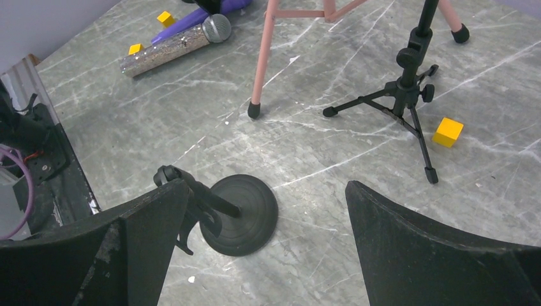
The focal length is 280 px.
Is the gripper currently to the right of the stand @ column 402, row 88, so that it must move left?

no

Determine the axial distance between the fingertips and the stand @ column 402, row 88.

7.2in or so.

